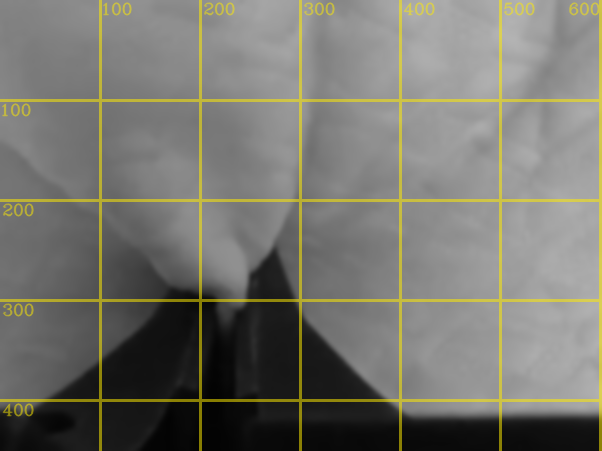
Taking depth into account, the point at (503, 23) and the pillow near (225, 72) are 4.5 cm apart.
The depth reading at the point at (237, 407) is 8.3 cm.
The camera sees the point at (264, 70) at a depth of 11.7 cm.
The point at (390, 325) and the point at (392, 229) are 1.6 cm apart.
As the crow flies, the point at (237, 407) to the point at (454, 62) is 6.8 cm.
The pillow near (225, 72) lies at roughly 11.5 cm from the camera.
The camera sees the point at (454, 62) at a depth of 12.5 cm.
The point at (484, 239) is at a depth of 13.4 cm.
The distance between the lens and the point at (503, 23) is 12.6 cm.
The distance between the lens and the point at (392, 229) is 13.6 cm.
